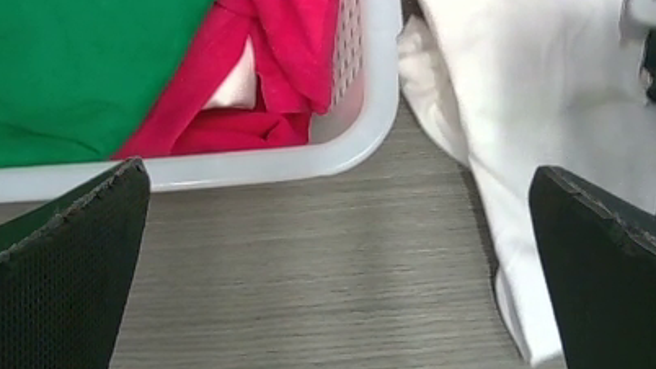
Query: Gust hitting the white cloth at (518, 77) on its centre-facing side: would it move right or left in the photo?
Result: Right.
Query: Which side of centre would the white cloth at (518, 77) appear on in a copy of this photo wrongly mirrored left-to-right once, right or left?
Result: Left.
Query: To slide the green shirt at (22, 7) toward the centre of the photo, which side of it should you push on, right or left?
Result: Left.
